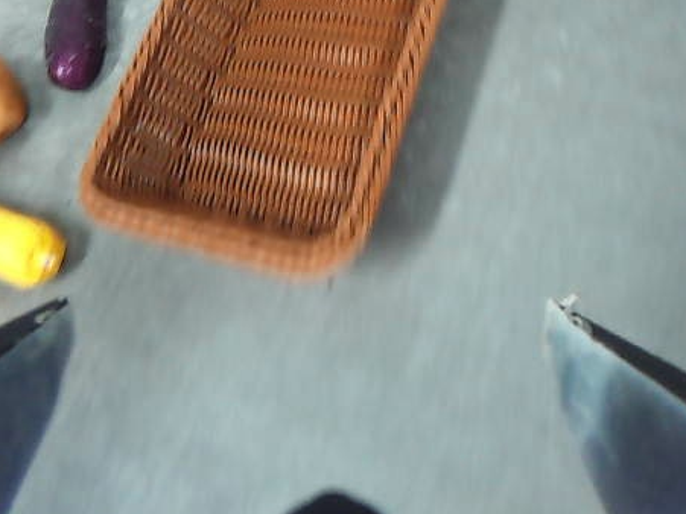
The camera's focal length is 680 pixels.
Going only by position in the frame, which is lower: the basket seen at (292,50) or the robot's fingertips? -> The robot's fingertips are lower in the frame.
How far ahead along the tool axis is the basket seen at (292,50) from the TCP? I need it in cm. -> Close to 36.0 cm.
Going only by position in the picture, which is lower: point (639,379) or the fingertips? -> Point (639,379) is lower in the picture.
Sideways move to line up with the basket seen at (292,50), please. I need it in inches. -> About 0.9 in to the left.
